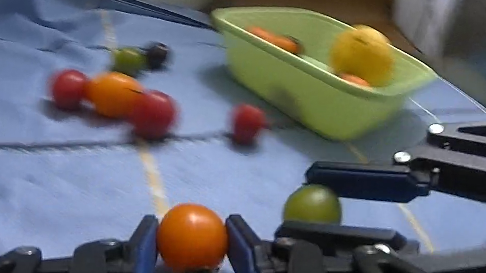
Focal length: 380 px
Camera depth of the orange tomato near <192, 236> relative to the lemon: closer.
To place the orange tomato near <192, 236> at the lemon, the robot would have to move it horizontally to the right in the image.
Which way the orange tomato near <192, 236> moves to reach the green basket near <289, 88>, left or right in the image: right.
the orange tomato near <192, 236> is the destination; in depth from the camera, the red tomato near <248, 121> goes closer
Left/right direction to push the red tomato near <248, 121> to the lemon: right.
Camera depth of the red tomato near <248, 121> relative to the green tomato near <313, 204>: farther.
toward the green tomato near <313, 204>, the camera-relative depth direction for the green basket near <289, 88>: closer
